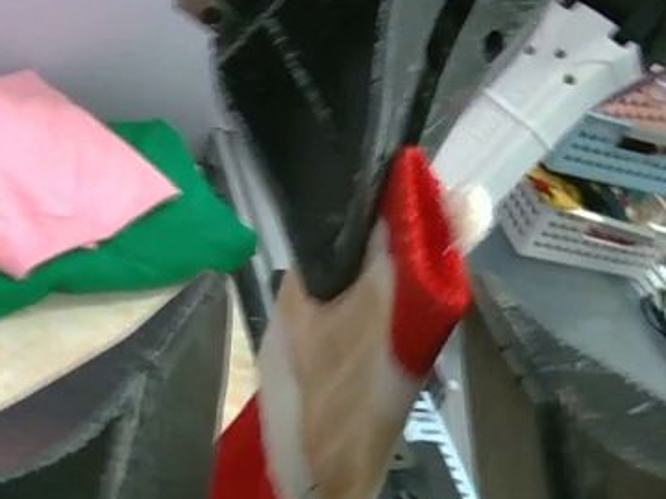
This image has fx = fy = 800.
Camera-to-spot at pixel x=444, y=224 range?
Maybe 6.1 inches.
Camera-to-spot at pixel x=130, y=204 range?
Maybe 25.3 inches.
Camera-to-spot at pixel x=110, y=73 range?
Maybe 30.2 inches.
